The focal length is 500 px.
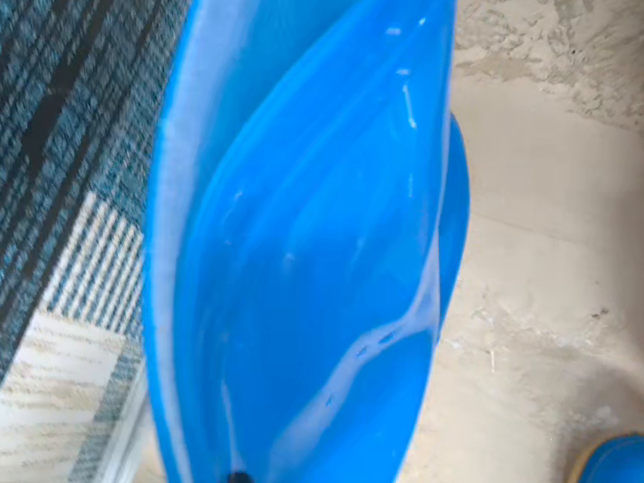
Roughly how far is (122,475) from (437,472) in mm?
198

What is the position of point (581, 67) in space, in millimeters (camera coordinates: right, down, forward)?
(163, -108, 361)

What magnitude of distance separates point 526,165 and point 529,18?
0.106 m

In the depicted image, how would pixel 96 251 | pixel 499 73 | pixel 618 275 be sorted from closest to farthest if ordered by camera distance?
pixel 96 251 < pixel 618 275 < pixel 499 73

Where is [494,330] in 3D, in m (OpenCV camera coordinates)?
(0.096, 0.048, 0.321)

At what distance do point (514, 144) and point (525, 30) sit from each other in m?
0.083

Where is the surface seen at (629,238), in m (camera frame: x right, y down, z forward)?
(0.170, -0.003, 0.326)

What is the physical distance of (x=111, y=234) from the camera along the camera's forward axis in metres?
0.295

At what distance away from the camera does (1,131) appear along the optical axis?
200 millimetres

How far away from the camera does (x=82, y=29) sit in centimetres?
23.0

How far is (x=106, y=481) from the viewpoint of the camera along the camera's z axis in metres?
0.323

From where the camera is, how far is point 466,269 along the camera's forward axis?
1.092 feet

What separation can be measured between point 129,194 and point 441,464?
23.7cm

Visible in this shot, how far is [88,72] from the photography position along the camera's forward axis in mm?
242

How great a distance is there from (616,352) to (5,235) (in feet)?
1.069

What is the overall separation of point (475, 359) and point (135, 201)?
0.748 ft

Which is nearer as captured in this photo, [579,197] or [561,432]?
[561,432]

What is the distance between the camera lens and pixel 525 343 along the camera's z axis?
1.040 feet

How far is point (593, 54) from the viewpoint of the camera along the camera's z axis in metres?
0.362

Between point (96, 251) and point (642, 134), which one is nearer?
point (96, 251)

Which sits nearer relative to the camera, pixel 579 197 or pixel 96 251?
pixel 96 251

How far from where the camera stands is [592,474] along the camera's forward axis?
281 mm

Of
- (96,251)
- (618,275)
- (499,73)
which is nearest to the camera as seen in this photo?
(96,251)
